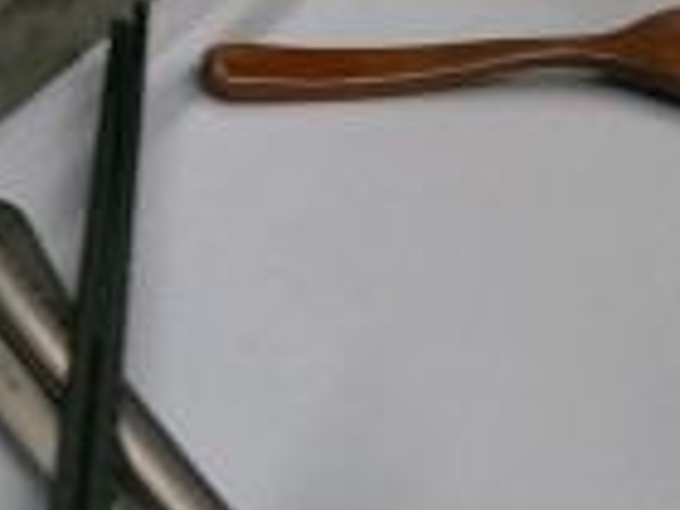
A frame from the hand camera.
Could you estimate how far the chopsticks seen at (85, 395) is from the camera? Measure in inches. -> 7.0 inches from the camera.
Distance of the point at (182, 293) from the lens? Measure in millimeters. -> Its depth is about 213 millimeters.
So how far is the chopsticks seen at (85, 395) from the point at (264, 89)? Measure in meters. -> I get 0.105 meters.
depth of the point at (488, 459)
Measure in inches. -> Somewhere near 8.0 inches.
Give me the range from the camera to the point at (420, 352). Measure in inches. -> Estimated at 8.5 inches.
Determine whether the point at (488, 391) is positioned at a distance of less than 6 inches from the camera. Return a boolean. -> false
